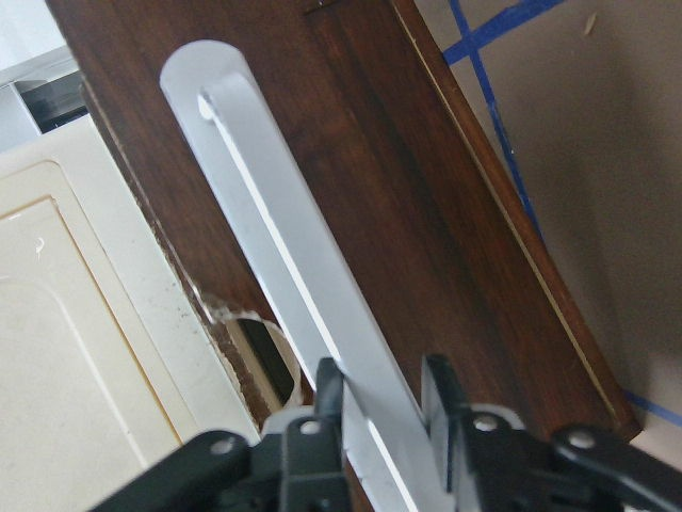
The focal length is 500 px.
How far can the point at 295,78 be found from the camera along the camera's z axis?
0.213 m

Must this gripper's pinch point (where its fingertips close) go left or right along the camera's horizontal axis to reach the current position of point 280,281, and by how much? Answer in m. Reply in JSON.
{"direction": "left", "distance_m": 0.034}

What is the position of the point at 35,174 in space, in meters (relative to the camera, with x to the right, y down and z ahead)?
(-0.173, -0.044, 0.273)

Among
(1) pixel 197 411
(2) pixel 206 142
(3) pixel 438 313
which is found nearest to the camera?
(2) pixel 206 142

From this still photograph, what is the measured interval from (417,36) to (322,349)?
0.753 ft

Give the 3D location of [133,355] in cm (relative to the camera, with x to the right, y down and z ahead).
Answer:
(-12.0, 5.6, 27.7)

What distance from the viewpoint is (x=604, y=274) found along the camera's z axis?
27.6 centimetres

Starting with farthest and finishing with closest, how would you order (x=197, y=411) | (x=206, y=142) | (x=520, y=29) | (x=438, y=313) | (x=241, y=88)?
(x=438, y=313), (x=197, y=411), (x=520, y=29), (x=206, y=142), (x=241, y=88)

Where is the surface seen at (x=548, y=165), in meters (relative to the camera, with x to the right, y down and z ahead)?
(0.109, -0.048, 0.274)

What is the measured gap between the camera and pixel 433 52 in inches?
12.24

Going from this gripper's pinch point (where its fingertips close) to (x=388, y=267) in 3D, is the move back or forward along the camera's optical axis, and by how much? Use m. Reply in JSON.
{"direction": "forward", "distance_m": 0.136}

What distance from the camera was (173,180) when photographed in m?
0.167

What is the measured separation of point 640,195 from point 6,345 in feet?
1.074

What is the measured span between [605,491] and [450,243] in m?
0.213

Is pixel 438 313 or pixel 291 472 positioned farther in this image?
pixel 438 313

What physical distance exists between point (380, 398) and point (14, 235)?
0.772 ft

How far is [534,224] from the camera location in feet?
1.013

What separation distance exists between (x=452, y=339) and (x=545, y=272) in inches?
2.86

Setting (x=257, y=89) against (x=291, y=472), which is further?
(x=257, y=89)

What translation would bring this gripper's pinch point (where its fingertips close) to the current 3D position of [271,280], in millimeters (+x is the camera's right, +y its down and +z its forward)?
(-37, -30, 3)

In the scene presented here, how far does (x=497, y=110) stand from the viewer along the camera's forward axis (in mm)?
289

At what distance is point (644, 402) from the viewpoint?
11.77 inches

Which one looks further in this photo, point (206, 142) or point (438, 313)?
point (438, 313)

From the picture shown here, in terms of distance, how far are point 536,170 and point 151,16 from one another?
0.210 metres

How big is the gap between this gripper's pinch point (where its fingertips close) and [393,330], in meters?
0.134

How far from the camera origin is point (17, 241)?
26.9 cm

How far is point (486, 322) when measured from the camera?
0.989ft
